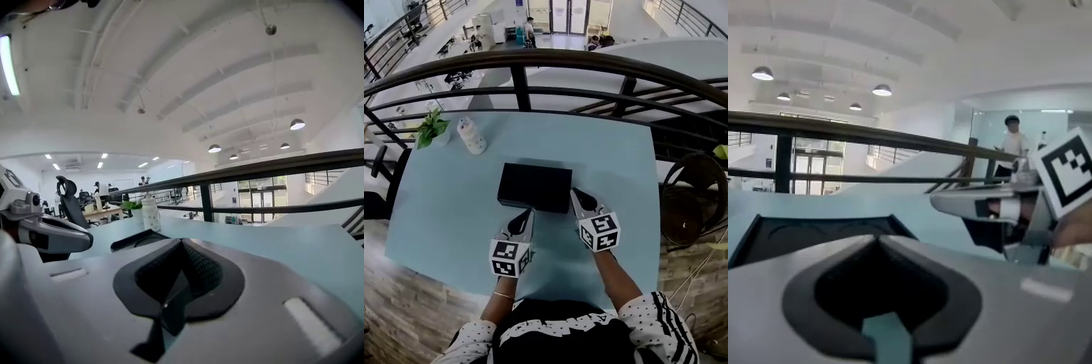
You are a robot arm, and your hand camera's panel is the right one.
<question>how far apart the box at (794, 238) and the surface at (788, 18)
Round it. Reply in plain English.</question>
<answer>Somewhere around 479 centimeters.</answer>
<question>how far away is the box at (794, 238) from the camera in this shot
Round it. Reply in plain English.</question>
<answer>It's about 20 centimeters away.</answer>
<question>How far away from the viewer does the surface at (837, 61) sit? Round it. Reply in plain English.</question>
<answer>Close to 359 centimeters.</answer>
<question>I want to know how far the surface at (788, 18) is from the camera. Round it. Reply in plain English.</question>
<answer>Maybe 185 centimeters.</answer>
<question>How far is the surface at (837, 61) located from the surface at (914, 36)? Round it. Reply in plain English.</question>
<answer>234 centimeters</answer>
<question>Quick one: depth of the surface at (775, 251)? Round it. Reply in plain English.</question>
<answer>Depth: 16 centimeters.</answer>
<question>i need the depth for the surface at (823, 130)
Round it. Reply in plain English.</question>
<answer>About 55 centimeters.</answer>
